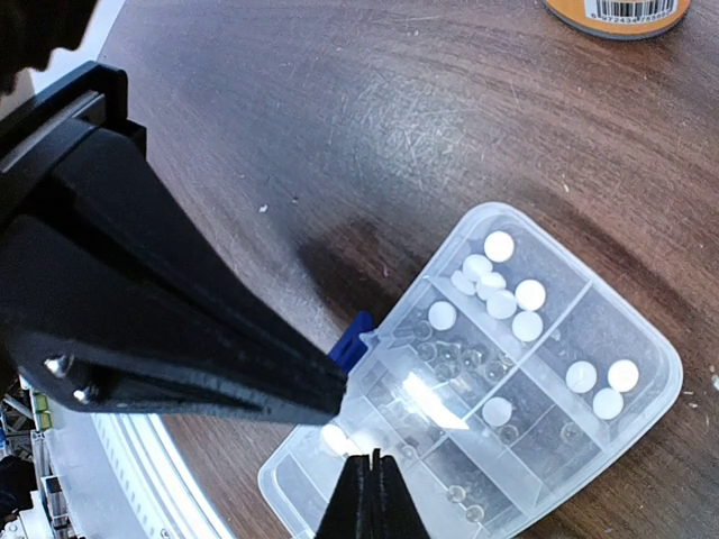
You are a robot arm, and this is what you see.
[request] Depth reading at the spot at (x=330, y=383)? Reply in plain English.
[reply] Close to 8.2 centimeters.
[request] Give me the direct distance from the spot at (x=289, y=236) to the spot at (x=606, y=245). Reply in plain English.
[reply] Approximately 11.1 centimeters.
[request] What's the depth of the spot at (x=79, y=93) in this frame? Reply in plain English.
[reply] Estimated at 7.4 centimeters.
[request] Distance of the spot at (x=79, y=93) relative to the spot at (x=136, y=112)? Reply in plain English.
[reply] It comes to 23.1 centimeters.
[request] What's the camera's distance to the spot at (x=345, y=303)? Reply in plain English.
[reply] Looks like 13.0 centimeters.
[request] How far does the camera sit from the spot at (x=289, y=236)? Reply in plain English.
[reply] Estimated at 14.7 centimeters.
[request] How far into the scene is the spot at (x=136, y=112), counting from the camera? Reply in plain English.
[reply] Around 25.8 centimeters.
